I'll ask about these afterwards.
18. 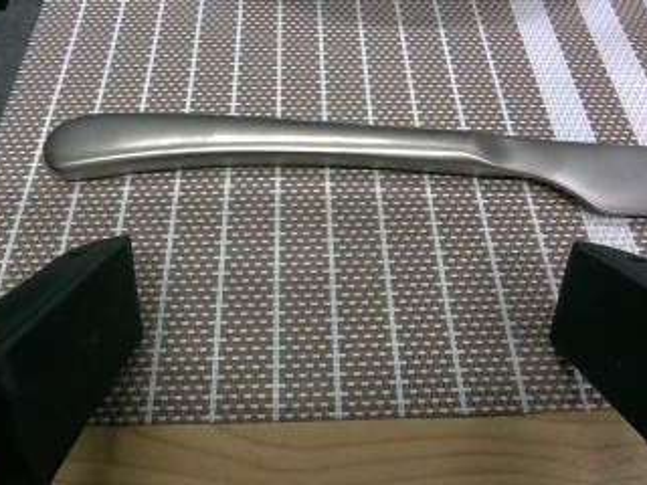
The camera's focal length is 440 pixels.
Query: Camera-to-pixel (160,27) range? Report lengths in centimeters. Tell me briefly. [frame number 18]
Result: I'd say 13.7 cm.
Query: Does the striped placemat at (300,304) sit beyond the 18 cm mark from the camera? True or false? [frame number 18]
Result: False.
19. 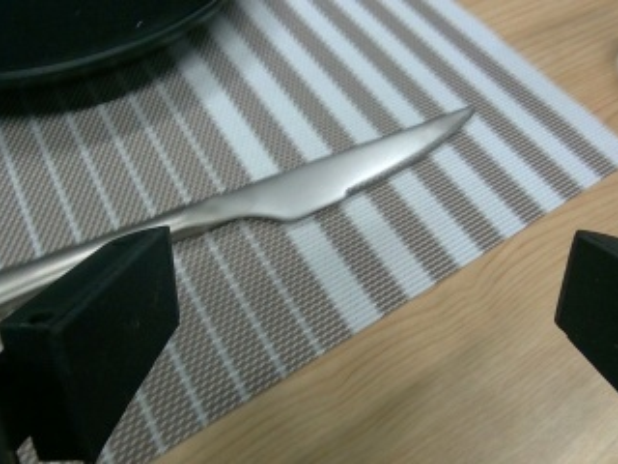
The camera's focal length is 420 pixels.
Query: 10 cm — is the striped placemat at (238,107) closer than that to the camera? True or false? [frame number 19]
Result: False.
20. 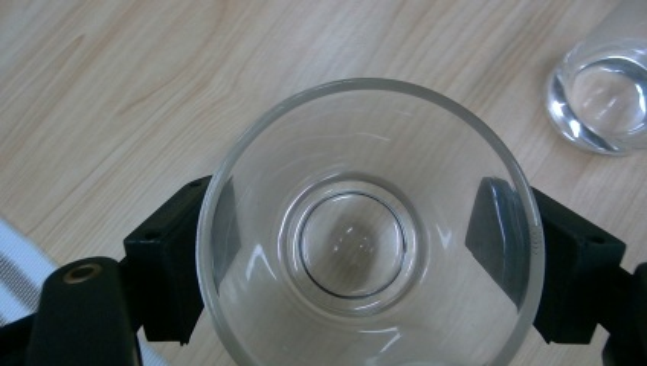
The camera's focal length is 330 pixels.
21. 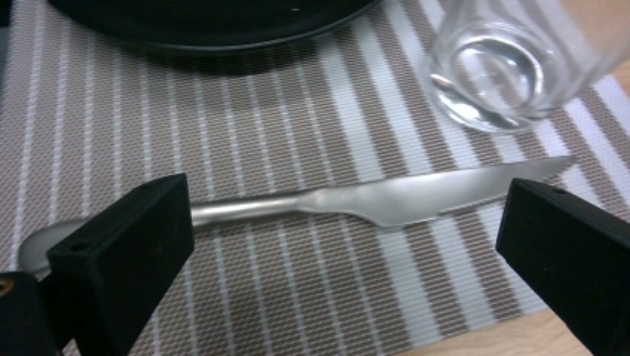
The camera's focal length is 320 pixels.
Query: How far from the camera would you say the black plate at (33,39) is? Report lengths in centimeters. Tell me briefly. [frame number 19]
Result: 18.7 cm.
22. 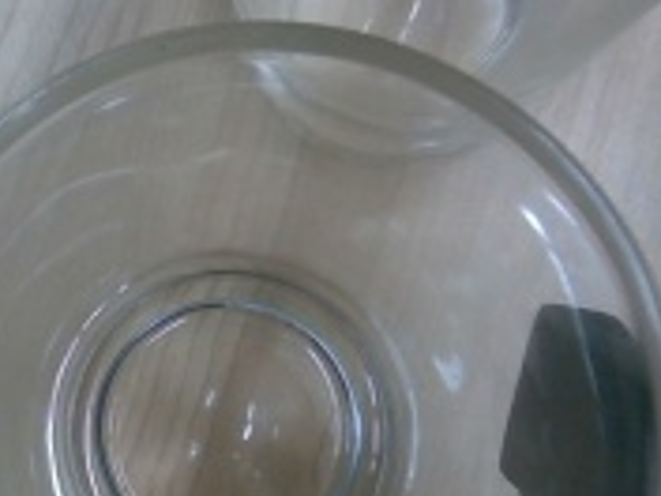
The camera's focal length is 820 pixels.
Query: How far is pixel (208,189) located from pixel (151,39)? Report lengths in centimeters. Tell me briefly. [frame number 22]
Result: 3.1 cm
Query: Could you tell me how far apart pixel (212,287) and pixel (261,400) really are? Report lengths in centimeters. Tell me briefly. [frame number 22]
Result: I'd say 2.3 cm.
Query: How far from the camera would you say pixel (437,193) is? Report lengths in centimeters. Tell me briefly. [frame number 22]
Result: Maybe 16.1 cm.
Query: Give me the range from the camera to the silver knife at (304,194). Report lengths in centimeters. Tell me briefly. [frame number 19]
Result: Maybe 15.5 cm.
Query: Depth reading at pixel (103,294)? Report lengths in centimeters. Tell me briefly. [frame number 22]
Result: Somewhere near 15.0 cm.
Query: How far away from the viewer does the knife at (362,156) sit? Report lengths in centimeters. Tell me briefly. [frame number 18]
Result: Depth: 11.3 cm.
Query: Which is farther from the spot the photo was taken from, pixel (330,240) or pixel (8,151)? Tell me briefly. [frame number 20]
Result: Pixel (8,151) sits farther back.
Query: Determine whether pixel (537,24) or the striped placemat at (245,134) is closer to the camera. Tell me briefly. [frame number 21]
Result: The striped placemat at (245,134) is closer.
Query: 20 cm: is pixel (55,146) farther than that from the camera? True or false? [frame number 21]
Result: False.
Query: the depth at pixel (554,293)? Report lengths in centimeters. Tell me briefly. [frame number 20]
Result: Close to 7.2 cm.
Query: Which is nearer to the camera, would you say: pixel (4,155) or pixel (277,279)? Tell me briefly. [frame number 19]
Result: The nearer one is pixel (277,279).
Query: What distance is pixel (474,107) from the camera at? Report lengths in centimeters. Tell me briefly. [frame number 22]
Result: That's 15.8 cm.
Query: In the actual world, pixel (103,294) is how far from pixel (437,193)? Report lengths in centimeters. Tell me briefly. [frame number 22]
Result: It comes to 6.5 cm.
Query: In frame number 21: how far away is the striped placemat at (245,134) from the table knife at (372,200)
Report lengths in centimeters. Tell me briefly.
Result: Close to 6.5 cm.
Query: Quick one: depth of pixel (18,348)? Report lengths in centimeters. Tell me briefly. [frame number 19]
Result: 6.1 cm, roughly.
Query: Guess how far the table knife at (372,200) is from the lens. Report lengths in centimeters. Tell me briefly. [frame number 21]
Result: Estimated at 13.4 cm.
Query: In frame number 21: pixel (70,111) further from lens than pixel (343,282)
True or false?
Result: True.
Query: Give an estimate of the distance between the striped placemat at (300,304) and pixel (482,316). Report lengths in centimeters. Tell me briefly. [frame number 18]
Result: Close to 4.1 cm.
